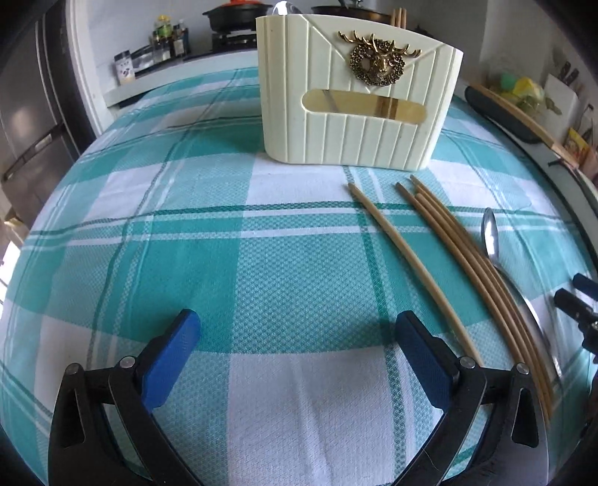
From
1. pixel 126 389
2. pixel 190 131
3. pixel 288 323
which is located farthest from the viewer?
pixel 190 131

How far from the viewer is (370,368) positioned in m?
0.097

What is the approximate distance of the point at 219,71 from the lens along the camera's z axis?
448 mm

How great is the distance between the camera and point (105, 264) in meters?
0.128

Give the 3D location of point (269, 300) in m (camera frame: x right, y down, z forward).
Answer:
(-0.015, 0.028, 0.119)

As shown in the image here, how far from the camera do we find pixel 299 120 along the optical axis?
0.155 m

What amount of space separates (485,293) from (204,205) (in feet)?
0.690

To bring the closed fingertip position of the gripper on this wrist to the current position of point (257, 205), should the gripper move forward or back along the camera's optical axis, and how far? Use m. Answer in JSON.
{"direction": "forward", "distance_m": 0.029}

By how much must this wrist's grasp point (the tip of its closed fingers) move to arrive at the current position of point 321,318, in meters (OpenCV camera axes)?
(0.013, 0.001, -0.017)

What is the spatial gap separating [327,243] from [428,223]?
0.269 ft

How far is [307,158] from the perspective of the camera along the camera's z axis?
0.601 feet

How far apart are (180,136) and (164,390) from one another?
0.887ft

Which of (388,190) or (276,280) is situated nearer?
(276,280)

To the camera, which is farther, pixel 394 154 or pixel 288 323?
pixel 394 154

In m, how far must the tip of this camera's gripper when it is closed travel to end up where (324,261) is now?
0.032

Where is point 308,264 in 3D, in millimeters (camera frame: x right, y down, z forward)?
(7, 10, 132)

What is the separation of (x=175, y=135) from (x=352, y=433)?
0.329 meters

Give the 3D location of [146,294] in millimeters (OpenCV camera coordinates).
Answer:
(-92, 29, 118)

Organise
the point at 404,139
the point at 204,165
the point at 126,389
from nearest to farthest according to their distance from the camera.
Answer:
1. the point at 126,389
2. the point at 404,139
3. the point at 204,165

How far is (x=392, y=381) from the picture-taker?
3.61 inches

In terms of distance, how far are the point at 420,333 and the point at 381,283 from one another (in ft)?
0.146

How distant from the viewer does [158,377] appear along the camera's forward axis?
0.064m

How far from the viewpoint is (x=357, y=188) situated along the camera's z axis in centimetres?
16.5

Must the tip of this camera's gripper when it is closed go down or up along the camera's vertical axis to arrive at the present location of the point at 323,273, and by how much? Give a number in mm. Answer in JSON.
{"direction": "up", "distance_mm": 20}

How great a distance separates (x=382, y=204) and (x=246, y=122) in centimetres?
19.4

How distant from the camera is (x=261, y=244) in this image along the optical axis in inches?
5.51

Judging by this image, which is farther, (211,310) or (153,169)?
(153,169)
